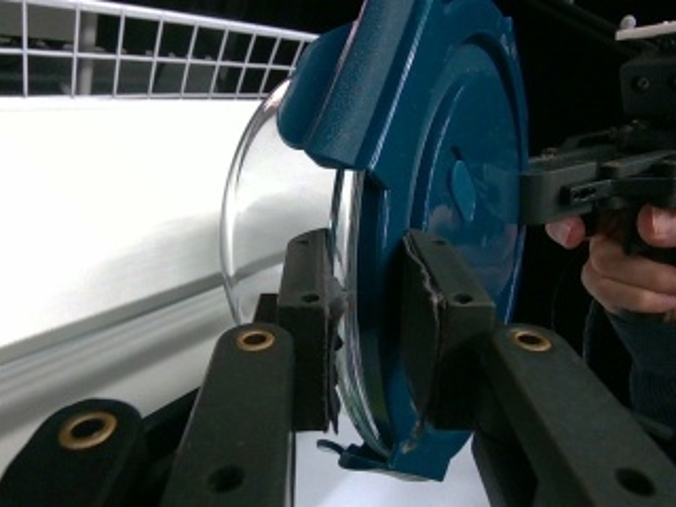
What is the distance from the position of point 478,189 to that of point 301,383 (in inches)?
5.31

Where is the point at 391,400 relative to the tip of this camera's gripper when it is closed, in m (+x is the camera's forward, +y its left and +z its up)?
(0.009, -0.008, -0.032)

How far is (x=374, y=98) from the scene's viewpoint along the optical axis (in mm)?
100

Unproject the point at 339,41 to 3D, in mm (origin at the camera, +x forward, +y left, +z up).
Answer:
(123, 0, 57)

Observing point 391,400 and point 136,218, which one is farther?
point 136,218

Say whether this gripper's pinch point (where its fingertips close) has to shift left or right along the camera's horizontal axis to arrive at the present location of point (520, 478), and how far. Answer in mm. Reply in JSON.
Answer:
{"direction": "right", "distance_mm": 21}

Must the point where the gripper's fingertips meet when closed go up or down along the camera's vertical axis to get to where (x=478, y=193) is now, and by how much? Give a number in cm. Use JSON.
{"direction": "up", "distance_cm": 3.2}

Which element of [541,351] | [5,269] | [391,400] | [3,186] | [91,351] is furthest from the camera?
[91,351]

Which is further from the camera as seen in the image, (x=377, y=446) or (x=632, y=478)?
(x=377, y=446)

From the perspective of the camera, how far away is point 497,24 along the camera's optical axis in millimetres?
175

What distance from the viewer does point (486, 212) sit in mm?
195

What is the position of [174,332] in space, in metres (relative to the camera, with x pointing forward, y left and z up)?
(0.390, 0.141, -0.068)

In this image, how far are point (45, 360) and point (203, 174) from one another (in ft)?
0.648

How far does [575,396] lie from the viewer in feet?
0.199

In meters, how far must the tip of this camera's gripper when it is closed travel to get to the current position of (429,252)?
0.022

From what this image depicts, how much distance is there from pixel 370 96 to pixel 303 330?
53 mm

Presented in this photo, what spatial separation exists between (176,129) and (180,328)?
18.7 centimetres

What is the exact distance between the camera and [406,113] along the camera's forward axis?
4.24 inches

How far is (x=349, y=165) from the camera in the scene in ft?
0.313

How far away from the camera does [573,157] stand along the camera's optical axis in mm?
242

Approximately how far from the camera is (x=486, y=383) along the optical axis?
76 mm

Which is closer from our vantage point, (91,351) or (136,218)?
(136,218)

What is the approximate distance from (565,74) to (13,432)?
45.94 inches

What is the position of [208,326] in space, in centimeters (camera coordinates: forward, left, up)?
(41.0, 11.7, -6.6)

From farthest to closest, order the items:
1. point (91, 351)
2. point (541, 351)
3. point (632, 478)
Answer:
1. point (91, 351)
2. point (541, 351)
3. point (632, 478)

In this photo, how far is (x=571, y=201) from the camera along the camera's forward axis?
0.678 ft

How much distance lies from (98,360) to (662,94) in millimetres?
401
